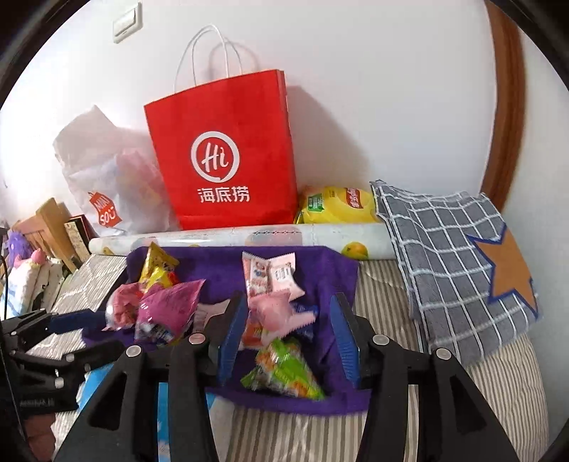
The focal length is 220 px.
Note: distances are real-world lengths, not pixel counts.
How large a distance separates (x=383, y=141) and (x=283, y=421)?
44.7 cm

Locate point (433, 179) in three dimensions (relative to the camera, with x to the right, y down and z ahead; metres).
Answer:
(0.310, -0.135, 0.382)

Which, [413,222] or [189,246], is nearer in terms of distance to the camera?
[413,222]

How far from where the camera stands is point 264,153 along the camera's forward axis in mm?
285

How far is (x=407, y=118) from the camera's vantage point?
1.033 ft

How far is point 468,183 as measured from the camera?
366mm

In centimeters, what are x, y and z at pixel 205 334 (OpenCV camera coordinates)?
(-3.4, 3.7, 7.9)

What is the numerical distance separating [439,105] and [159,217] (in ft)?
1.95

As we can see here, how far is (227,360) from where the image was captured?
73 millimetres

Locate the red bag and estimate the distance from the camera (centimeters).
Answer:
[222, 152], 29.2 centimeters

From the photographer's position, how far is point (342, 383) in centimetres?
15.1

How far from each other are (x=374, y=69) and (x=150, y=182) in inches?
18.38

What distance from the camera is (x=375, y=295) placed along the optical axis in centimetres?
26.8

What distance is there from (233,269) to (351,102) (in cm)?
34.4

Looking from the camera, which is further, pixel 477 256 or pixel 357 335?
pixel 477 256

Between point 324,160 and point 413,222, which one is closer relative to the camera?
point 413,222

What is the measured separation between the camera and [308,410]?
143mm

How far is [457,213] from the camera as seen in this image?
0.988 feet
